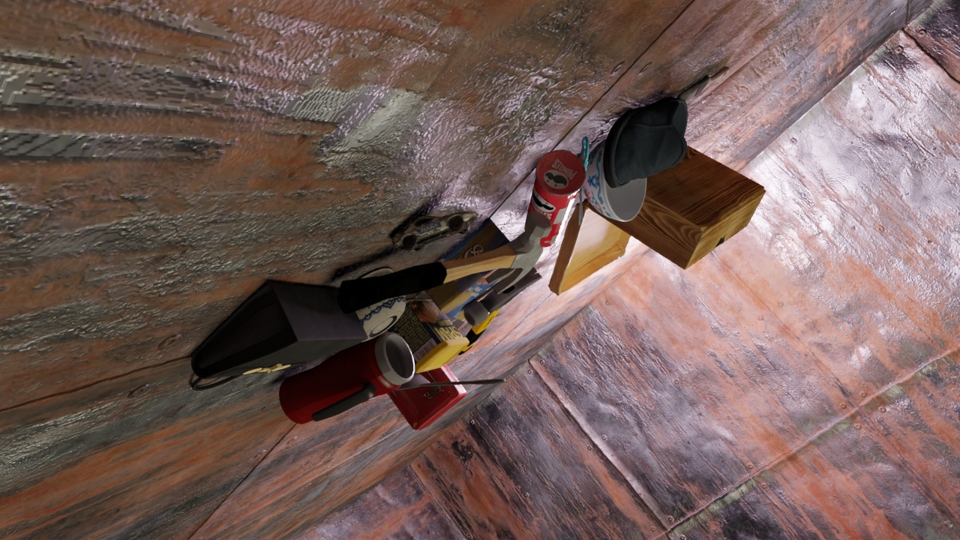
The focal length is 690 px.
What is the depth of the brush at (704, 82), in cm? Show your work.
Edges: (680, 99), (728, 67)
Actual size across the line of sight ≈ 10.4 cm
Apparent size = sqrt((728 - 680)^2 + (99 - 67)^2) = 58 px
Depth = focal length * actual size / apparent size = 690 * 10.4 / 58 = 123.7 cm
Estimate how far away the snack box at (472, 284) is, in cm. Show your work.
Edges: (432, 300), (505, 236)
Actual size across the line of sight ≈ 16.4 cm
Apparent size = sqrt((505 - 432)^2 + (300 - 236)^2) = 97 px
Depth = focal length * actual size / apparent size = 690 * 16.4 / 97 = 116.7 cm
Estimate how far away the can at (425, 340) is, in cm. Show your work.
Edges: (407, 302), (455, 356)
Actual size across the line of sight ≈ 12.5 cm
Apparent size = sqrt((455 - 407)^2 + (356 - 302)^2) = 72 px
Depth = focal length * actual size / apparent size = 690 * 12.5 / 72 = 119.8 cm
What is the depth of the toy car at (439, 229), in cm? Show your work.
Edges: (393, 242), (476, 212)
Actual size across the line of sight ≈ 11.1 cm
Apparent size = sqrt((476 - 393)^2 + (242 - 212)^2) = 88 px
Depth = focal length * actual size / apparent size = 690 * 11.1 / 88 = 87.0 cm
